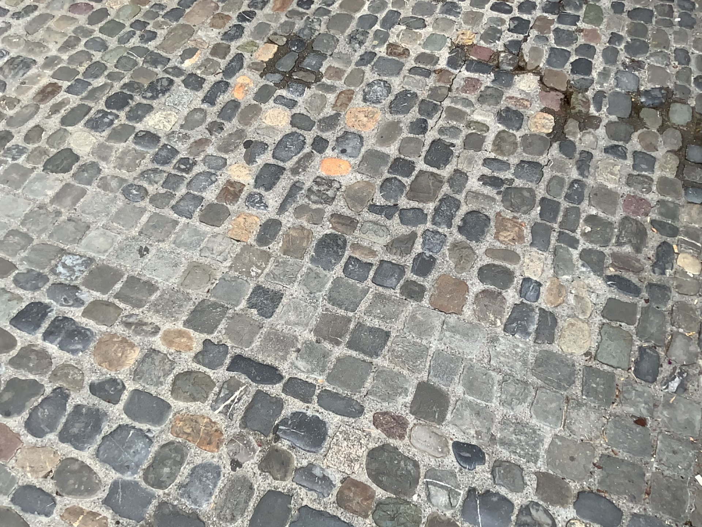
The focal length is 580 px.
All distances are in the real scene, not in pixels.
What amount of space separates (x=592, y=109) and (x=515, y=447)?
1287 mm

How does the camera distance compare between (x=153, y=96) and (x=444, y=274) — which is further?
(x=153, y=96)

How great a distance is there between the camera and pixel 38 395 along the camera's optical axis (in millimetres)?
1456

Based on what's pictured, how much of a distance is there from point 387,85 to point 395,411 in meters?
1.24

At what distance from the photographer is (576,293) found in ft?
5.39

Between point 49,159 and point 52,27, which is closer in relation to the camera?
point 49,159

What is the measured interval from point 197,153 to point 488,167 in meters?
0.96

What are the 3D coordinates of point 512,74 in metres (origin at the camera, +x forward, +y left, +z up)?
(2.18, -0.63, 0.71)

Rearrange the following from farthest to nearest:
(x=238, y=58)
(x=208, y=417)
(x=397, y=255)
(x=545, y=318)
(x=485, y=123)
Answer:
(x=238, y=58) → (x=485, y=123) → (x=397, y=255) → (x=545, y=318) → (x=208, y=417)

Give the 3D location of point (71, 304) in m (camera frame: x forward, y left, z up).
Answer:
(1.61, 0.75, -0.11)

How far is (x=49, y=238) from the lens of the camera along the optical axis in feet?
5.73

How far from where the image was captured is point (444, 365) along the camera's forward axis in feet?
4.99

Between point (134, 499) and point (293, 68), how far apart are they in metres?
1.56

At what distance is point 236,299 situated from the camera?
5.35 ft

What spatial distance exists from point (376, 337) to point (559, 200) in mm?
759

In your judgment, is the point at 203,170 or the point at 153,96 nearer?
the point at 203,170

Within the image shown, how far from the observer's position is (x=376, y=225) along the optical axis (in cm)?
177

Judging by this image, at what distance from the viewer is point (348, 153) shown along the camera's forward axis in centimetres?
194

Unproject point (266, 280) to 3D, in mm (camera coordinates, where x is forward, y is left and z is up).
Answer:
(1670, 226, -45)

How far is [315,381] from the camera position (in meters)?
1.49

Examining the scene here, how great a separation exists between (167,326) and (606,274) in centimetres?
124

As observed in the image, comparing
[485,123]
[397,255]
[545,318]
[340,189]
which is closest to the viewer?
[545,318]

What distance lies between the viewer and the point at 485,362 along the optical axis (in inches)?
60.1
